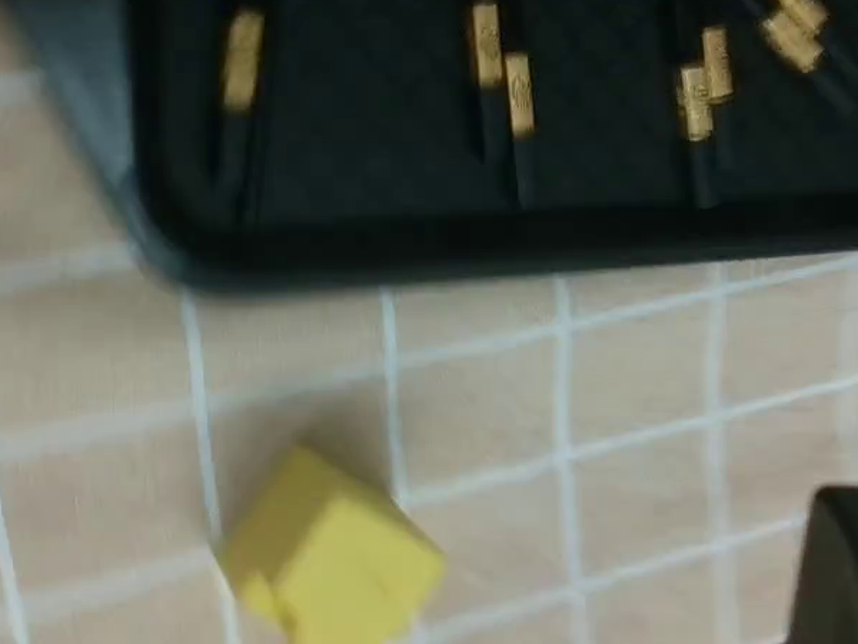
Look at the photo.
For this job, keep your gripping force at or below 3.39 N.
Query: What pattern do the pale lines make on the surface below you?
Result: A grid of squares
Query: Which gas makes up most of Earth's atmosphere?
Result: Nitrogen
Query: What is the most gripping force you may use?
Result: 3.39 N
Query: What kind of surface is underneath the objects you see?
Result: A beige and white cloth-like surface
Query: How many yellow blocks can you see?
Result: One
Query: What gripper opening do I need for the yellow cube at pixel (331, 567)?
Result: ~0.048 m
